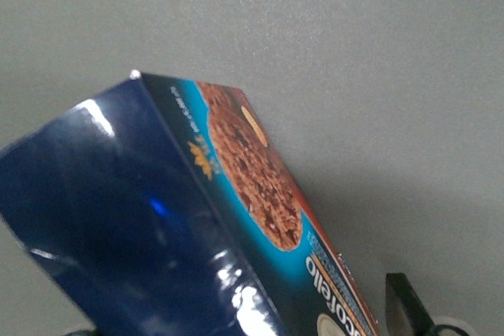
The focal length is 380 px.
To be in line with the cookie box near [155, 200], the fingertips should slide 0.023 meters to the left.
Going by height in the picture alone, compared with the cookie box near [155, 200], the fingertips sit lower.
